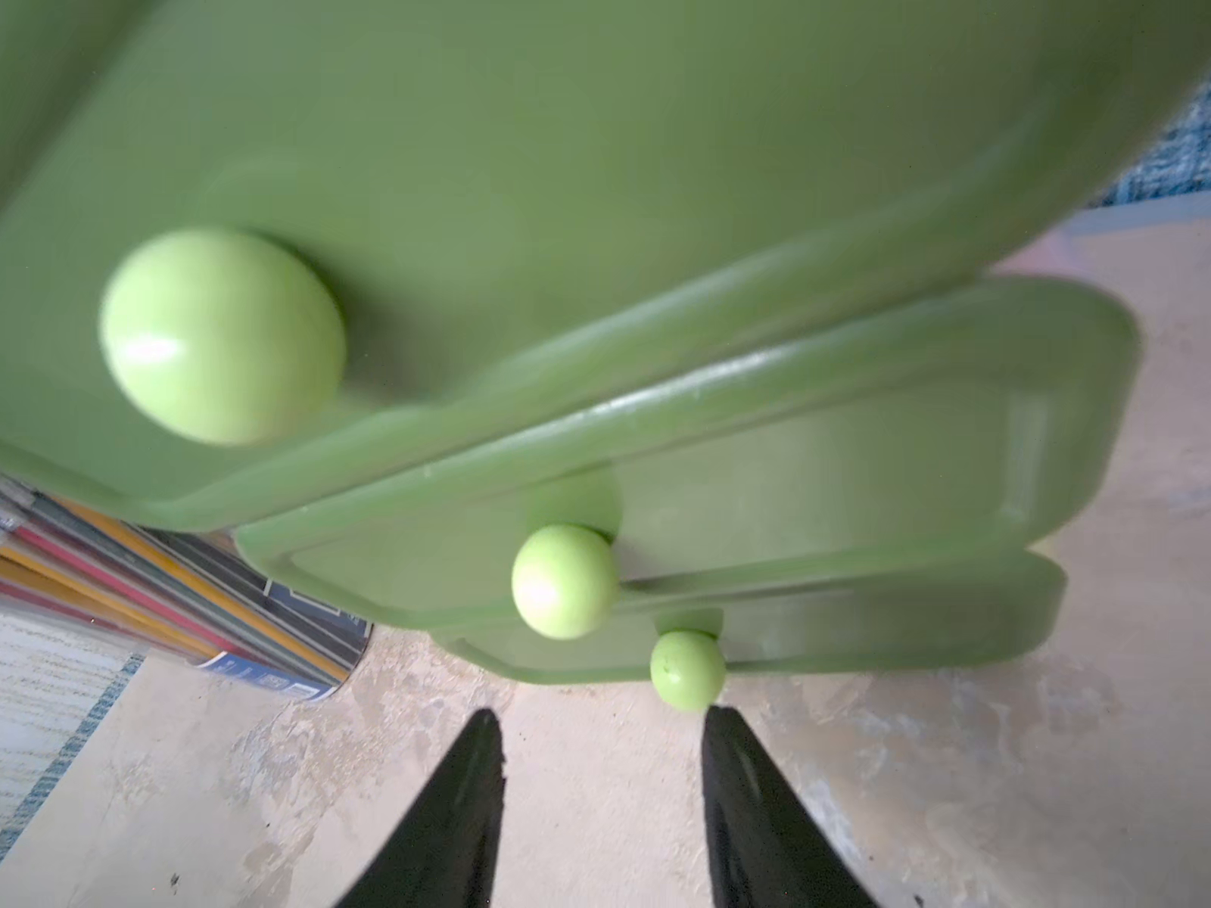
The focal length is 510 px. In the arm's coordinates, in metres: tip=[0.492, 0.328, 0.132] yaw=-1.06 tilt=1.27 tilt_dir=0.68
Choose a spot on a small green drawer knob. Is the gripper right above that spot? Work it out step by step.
Small green drawer knob: at (220, 326)
Going straight down, the gripper lands at: (775, 841)
Error right in the image ≈ 0.002 m
Error up in the image ≈ 0.015 m
Image right, in the arm's axes = (cos(yaw), sin(yaw)) = (cos(-1.06), sin(-1.06)) = (0.489, -0.872)
Image up, in the arm's axes = (-sin(yaw), cos(yaw)) = (0.872, 0.489)
Move = error right × image right + error up × image up = 0.002 × (0.489, -0.872) + 0.015 × (0.872, 0.489) = (0.014, 0.006) m
Goal = tip + move = (0.492, 0.328) + (0.014, 0.006) = (0.506, 0.334) m
Distance to move = √(0.014² + 0.006²) = 0.015 m
Lined up (within 0.02 m)? 0.015 < 0.02, so yes
